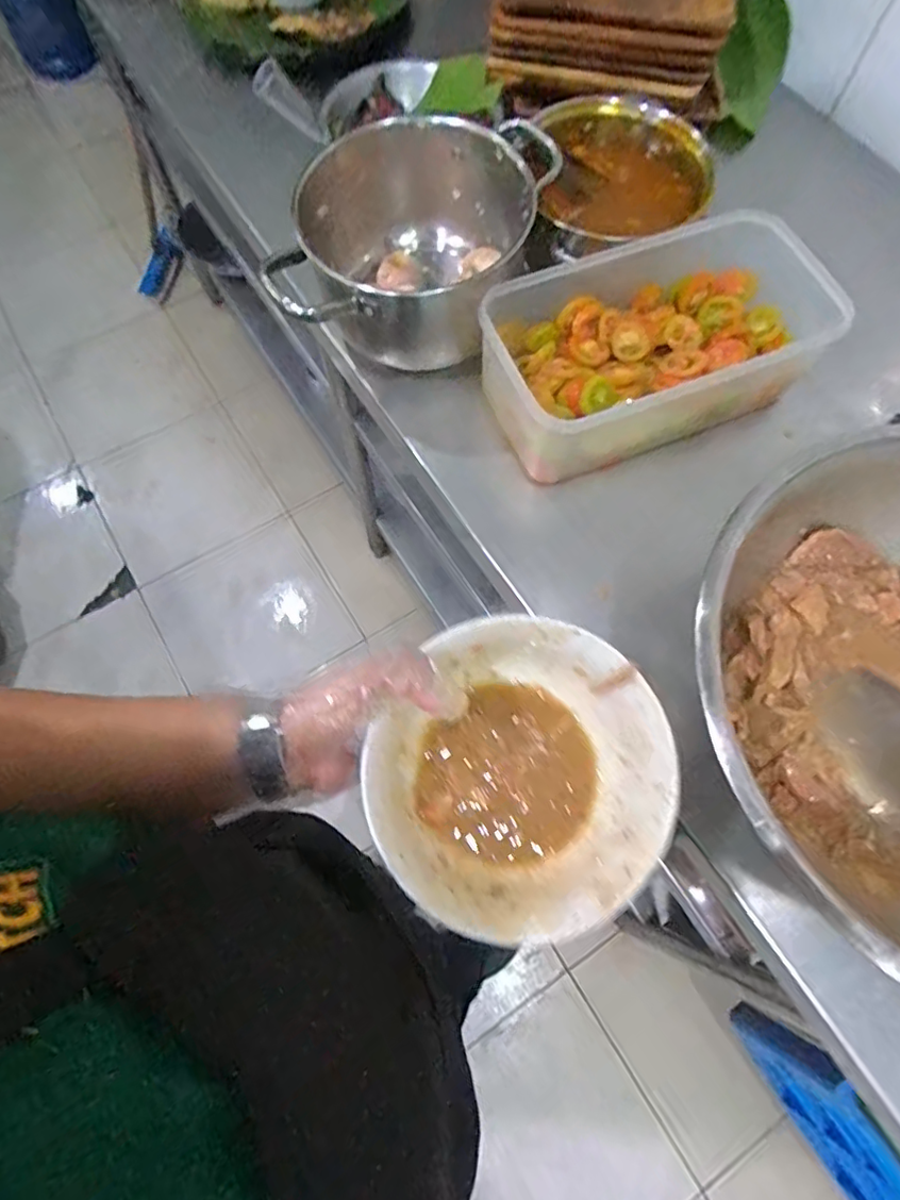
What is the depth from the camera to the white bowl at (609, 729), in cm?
35.0
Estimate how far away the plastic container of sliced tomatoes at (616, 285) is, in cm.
54.9
